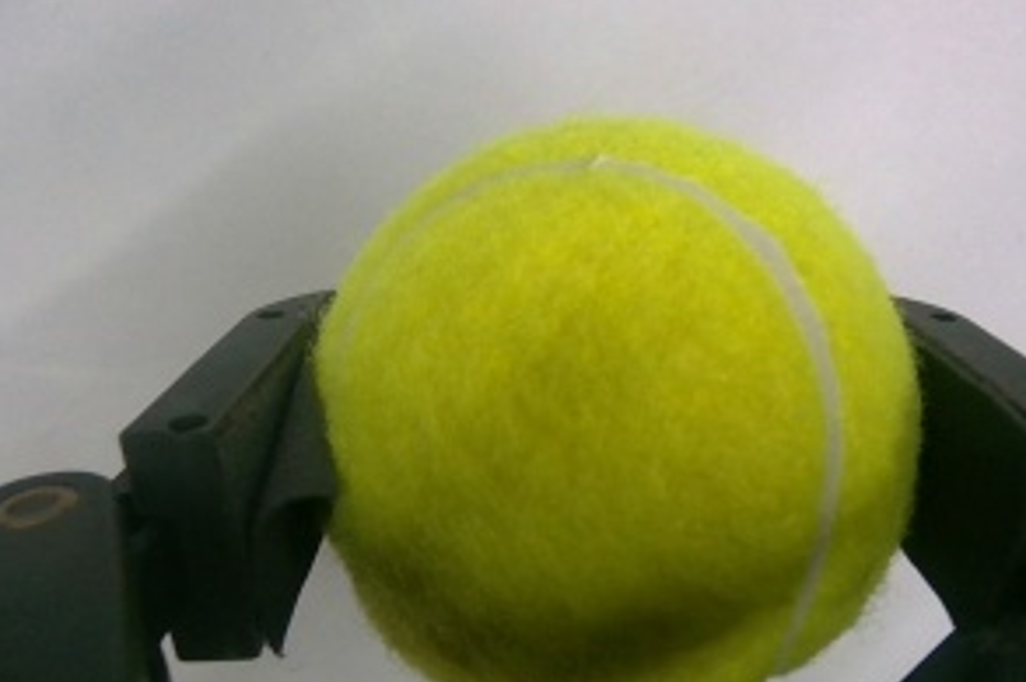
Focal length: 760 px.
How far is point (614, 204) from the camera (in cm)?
6.1
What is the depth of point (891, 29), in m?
0.164
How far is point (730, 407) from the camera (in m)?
0.057
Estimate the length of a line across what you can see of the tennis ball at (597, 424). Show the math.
Physical span ≈ 5.2 cm
Edges: (330, 424), (915, 424)
Span in pixels = 915 − 330 = 585 px
